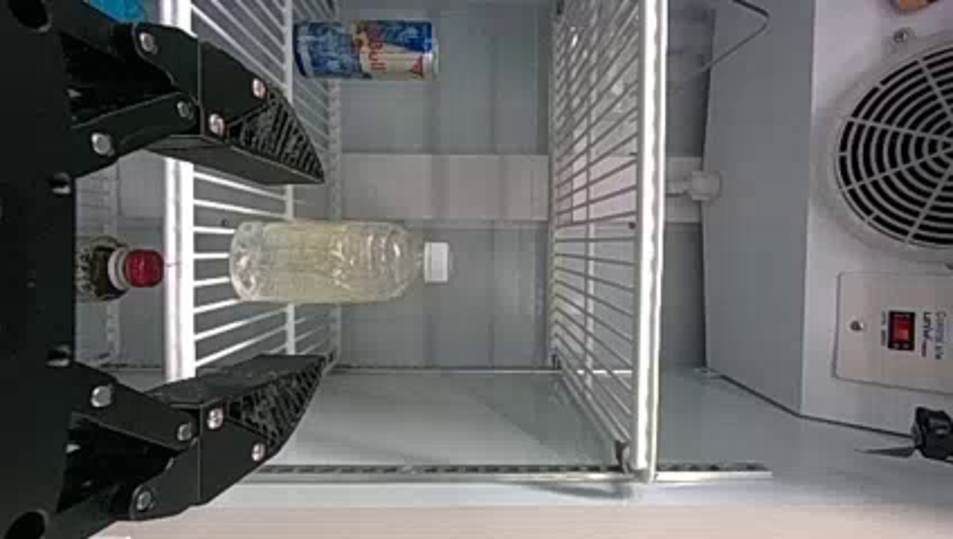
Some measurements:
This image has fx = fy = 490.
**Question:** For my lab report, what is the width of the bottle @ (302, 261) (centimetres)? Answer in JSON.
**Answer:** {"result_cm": 5.6}

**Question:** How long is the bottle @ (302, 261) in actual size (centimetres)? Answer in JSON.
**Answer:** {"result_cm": 15.1}

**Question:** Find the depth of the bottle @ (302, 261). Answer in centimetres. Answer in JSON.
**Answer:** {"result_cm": 33.8}

